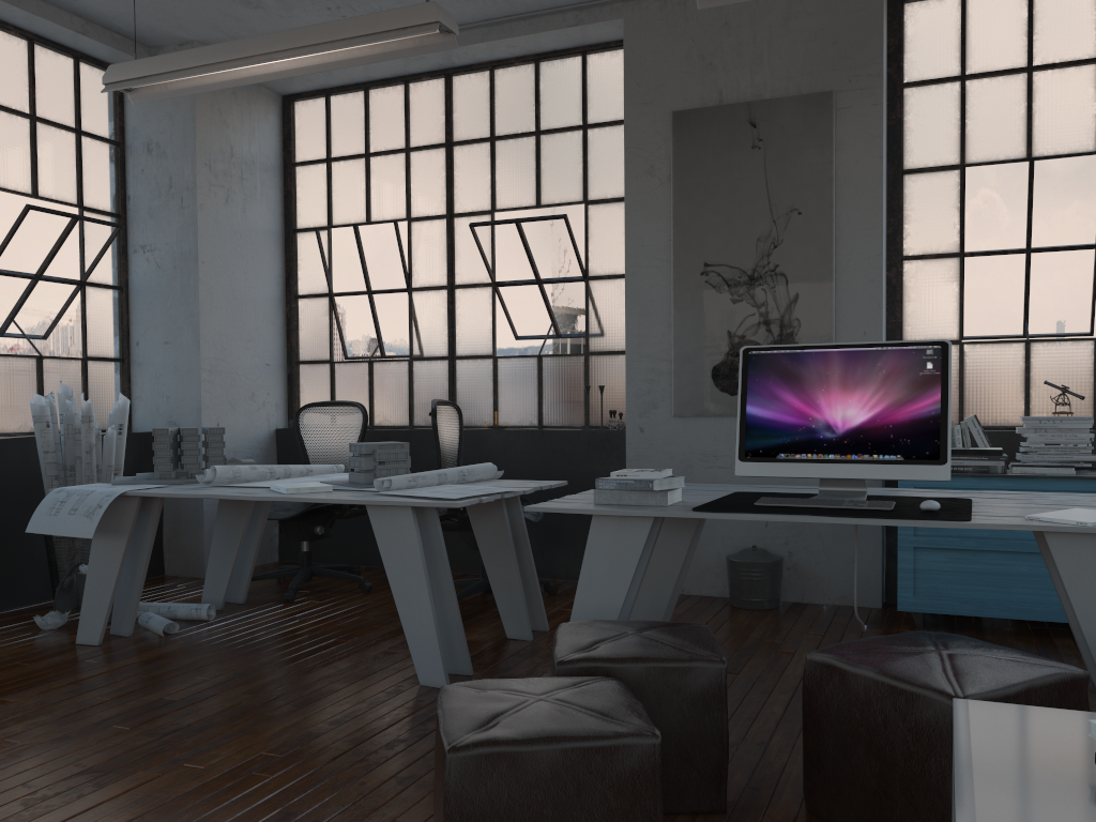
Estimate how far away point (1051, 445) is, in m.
4.469
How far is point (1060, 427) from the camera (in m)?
4.458
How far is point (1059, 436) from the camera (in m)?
4.477
